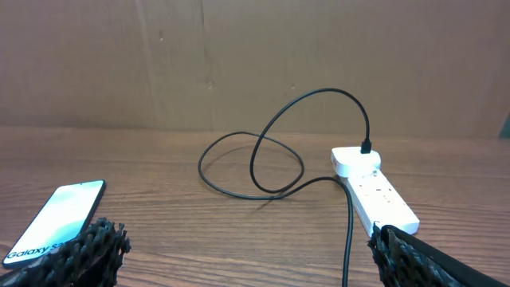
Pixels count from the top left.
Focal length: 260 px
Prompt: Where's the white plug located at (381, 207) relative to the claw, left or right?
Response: right

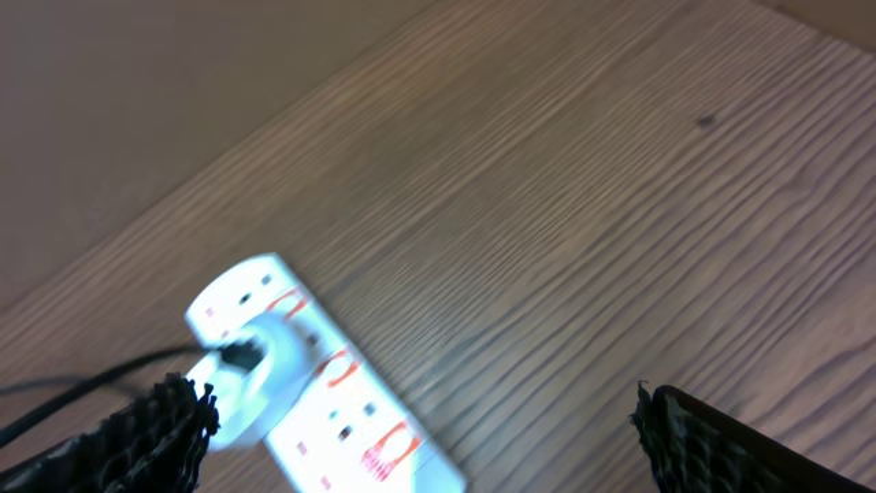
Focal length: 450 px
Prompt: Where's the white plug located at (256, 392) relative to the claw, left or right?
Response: left

